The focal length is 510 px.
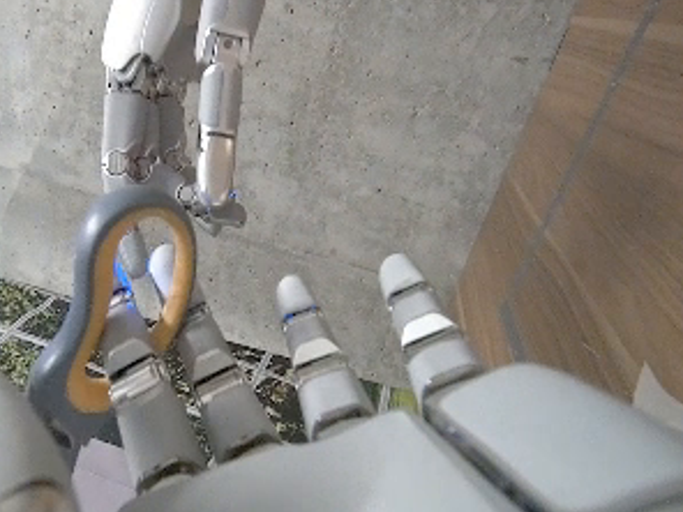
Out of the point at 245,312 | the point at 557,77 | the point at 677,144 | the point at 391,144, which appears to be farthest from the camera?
the point at 245,312

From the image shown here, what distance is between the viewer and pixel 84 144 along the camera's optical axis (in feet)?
2.761

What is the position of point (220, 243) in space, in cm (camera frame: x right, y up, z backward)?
(-21.2, 2.2, -88.4)

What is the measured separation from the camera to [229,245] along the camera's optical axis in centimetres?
88.4

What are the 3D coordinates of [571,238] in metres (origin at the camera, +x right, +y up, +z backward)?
(0.190, 0.010, -0.540)

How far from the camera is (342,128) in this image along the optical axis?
812 mm

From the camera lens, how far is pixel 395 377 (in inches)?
37.17

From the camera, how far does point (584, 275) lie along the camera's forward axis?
493 mm

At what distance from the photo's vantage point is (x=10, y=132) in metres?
0.843

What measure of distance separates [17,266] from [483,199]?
0.858 metres

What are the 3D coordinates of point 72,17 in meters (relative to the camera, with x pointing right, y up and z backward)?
(-0.426, 0.355, -0.775)

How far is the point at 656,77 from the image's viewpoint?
0.493 metres

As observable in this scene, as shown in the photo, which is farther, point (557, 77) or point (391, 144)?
point (391, 144)

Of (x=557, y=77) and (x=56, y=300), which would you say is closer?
(x=557, y=77)

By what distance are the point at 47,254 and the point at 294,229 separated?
1.651 ft

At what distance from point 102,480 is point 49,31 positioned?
66.7 centimetres

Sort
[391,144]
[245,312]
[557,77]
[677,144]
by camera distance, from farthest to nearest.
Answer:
[245,312] → [391,144] → [557,77] → [677,144]

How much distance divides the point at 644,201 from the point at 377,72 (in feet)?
1.395

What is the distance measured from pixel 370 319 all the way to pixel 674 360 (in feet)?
1.891

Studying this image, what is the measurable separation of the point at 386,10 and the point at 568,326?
463 mm

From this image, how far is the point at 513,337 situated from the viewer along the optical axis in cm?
59.2

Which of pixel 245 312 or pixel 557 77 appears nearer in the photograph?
pixel 557 77

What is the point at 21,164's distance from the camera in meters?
0.862
